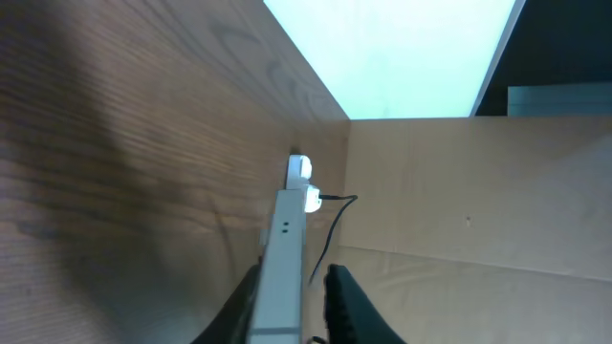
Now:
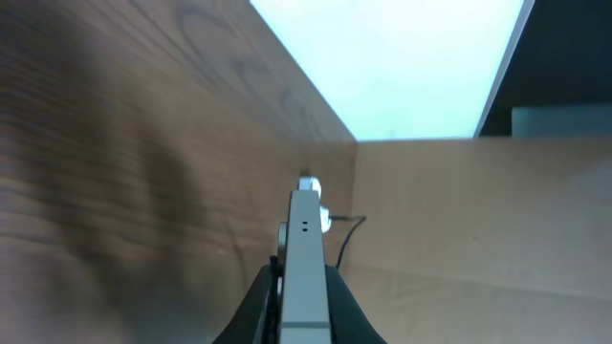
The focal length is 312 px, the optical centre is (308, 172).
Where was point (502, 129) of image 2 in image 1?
[498, 109]
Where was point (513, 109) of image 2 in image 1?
[509, 88]
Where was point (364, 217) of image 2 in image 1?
[356, 196]
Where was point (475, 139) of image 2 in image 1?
[471, 117]
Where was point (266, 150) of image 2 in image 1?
[253, 125]
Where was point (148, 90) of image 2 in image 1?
[117, 54]
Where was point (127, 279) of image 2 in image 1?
[99, 259]
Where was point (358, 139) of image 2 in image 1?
[351, 117]
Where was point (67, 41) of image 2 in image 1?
out of view
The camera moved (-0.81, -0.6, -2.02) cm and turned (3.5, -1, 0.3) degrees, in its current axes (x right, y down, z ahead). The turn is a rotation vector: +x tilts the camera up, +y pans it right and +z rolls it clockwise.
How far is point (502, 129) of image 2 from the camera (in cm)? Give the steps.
Match in image 1: (498, 109)
Lens distortion: small
With the camera's turn undone = (498, 109) rotated by (-3.5, 1, -0.3) degrees = (503, 127)
Disparity in y = 127 − 129 = -2 px, too small to triangulate
Depth by eye ≈ 86.8 cm
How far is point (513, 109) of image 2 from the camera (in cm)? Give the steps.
Match in image 1: (509, 88)
Lens distortion: small
With the camera's turn undone = (509, 88) rotated by (-3.5, 1, -0.3) degrees = (513, 106)
Disparity in y = 106 − 109 = -3 px, too small to triangulate
Depth by eye ≈ 79.2 cm
